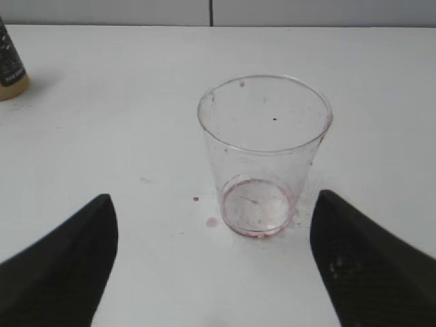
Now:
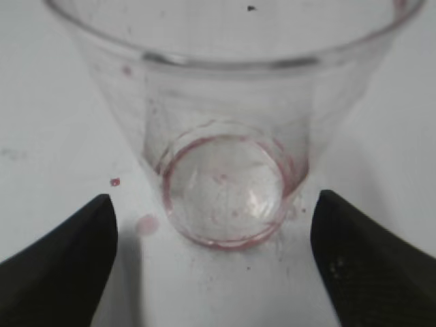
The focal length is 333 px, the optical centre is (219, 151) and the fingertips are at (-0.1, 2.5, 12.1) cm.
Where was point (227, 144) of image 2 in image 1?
[257, 184]
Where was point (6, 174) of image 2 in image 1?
[143, 190]
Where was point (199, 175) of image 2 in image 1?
[241, 198]
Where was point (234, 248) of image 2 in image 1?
[258, 237]
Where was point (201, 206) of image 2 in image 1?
[241, 215]
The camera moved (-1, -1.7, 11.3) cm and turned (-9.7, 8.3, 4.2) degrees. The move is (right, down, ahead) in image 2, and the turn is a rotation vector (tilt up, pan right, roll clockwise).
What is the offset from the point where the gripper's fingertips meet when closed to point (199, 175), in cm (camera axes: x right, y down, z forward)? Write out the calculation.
Same point in image 1: (241, 198)
Lens distortion: small
With the camera's turn undone = (241, 198) rotated by (9.7, -8.3, -4.2) degrees = (194, 141)
Parallax in y = 141 - 175 = -34 px
Pixels from centre = 141 - 151 = -10 px
Depth = (focal length × move down - pixels from centre × move ahead) / parallax = (333 × (-1.7) - (-10) × 11.3) / (-34) = (-566.1 - (-113)) / (-34) = -453.1 / (-34) = 13.3 cm
Right of the camera = (x - centre x) × depth / focal length = (199 - 219) × 13.3 / 333 = -0.8 cm
Down from the camera = (y - centre y) × depth / focal length = (175 - 151) × 13.3 / 333 = 1.0 cm
Offset = (right, down, depth) - fingertips = (-0.8, 1.0, 13.3) - (-0.1, 2.5, 12.1) = (-0.7, -1.5, 1.2) cm
Between the fingers? no
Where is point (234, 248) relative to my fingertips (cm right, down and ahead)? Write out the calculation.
Same point in image 1: (258, 237)
Lens distortion: small
With the camera's turn undone = (258, 237) rotated by (9.7, -8.3, -4.2) degrees = (213, 177)
Parallax in y = 177 - 248 = -71 px
Pixels from centre = 177 - 151 = 26 px
Depth = (focal length × move down - pixels from centre × move ahead) / parallax = (333 × (-1.7) - 26 × 11.3) / (-71) = (-566.1 - 293.8) / (-71) = -859.9 / (-71) = 12.1 cm
Right of the camera = (x - centre x) × depth / focal length = (234 - 219) × 12.1 / 333 = 0.5 cm
Down from the camera = (y - centre y) × depth / focal length = (248 - 151) × 12.1 / 333 = 3.5 cm
Offset = (right, down, depth) - fingertips = (0.5, 3.5, 12.1) - (-0.1, 2.5, 12.1) = (0.6, 1.0, 0.0) cm
Between the fingers? yes
